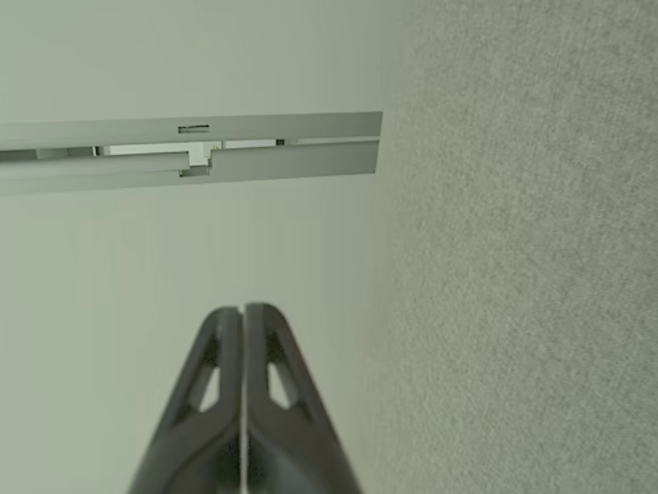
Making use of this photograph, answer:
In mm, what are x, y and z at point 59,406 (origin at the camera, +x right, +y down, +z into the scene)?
(-383, 228, 888)

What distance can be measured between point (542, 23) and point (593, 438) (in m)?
0.147

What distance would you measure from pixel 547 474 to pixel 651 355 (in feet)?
0.251

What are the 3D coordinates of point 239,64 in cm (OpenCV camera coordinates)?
(-9.7, -19.7, 71.4)

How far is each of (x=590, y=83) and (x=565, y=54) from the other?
1.9cm

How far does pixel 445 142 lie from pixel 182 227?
1.660ft

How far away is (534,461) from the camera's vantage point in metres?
0.265

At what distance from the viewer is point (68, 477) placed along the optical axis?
0.955 metres

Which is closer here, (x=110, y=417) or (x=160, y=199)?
(x=160, y=199)

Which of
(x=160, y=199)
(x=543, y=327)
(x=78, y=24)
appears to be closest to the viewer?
(x=543, y=327)

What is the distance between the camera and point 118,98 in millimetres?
706

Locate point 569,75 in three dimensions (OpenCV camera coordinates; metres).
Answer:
(0.080, -0.058, 0.241)

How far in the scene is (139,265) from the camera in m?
0.809

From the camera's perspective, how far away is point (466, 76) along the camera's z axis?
0.322 metres

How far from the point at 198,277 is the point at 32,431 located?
357mm

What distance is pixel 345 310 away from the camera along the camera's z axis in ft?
2.939

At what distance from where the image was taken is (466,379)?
12.75 inches

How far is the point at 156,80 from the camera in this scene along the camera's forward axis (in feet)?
2.313

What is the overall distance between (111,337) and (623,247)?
2.459 ft

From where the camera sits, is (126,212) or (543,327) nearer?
(543,327)

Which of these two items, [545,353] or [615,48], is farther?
[545,353]

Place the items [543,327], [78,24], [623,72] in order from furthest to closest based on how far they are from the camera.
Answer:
[78,24]
[543,327]
[623,72]

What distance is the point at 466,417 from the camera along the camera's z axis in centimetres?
32.5
